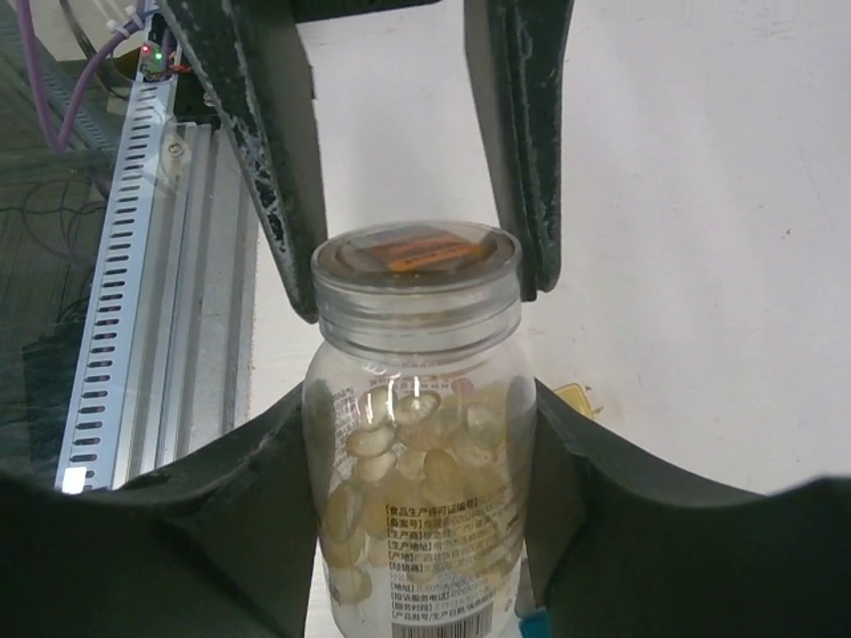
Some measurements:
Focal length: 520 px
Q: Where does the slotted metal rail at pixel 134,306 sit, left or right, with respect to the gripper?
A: left
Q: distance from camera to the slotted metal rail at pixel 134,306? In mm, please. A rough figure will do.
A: 385
